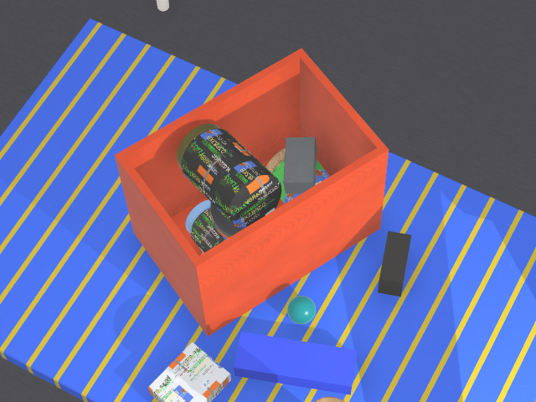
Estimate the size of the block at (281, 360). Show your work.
Actual size ~ 16.0 cm
Edges: (236, 353), (353, 372)
Size in the image = sqrt((353 - 236)**2 + (372 - 353)**2) = 119 px
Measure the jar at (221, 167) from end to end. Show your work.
Actual size ~ 15.5 cm
Edges: (187, 133), (267, 213)
Size in the image = sqrt((267 - 187)**2 + (213 - 133)**2) = 113 px
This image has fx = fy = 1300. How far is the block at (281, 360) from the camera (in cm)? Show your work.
Depth = focal length * actual size / size in the image = 1300 * 16.0 / 119 = 174.8 cm
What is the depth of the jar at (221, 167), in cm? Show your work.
Depth = focal length * actual size / size in the image = 1300 * 15.5 / 113 = 178.3 cm
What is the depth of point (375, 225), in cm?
187.3
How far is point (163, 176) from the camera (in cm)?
180.2
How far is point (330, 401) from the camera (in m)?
1.627
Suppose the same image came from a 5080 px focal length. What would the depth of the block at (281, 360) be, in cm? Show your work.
Depth = focal length * actual size / size in the image = 5080 * 16.0 / 119 = 683.0 cm
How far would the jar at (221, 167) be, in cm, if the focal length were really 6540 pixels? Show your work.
Depth = focal length * actual size / size in the image = 6540 * 15.5 / 113 = 897.1 cm
